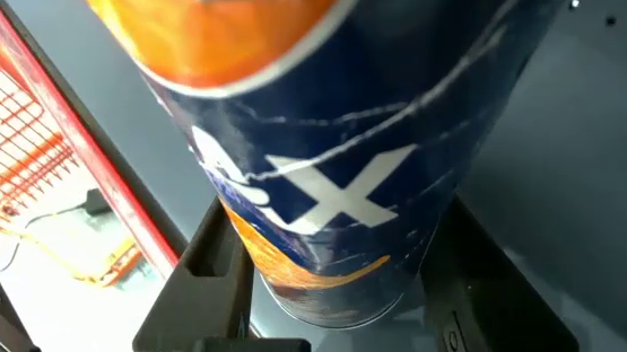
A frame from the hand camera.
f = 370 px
Question: How much extra distance from the camera does point column 617, row 102 have compared with point column 417, row 304?
Answer: 2.2 in.

Question: Is point column 610, row 20 or is point column 575, row 190 the farther one from the camera?
Answer: Point column 610, row 20.

Question: Point column 504, row 225 closer than 10 in to the lens?
Answer: Yes.

Question: Now find how far point column 575, row 190 is from point column 417, row 304.
Answer: 4.7 in.

